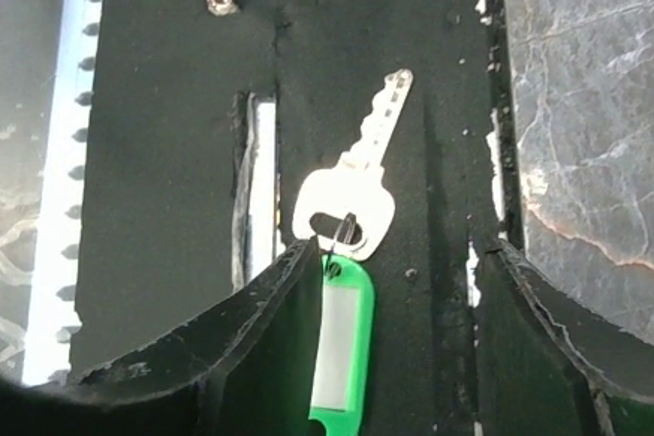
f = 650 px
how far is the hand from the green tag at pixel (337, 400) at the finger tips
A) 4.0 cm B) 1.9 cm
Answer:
A
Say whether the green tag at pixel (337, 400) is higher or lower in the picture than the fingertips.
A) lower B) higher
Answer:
A
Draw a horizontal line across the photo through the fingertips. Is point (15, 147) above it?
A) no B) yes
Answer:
B
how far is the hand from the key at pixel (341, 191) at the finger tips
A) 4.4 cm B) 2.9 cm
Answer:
B
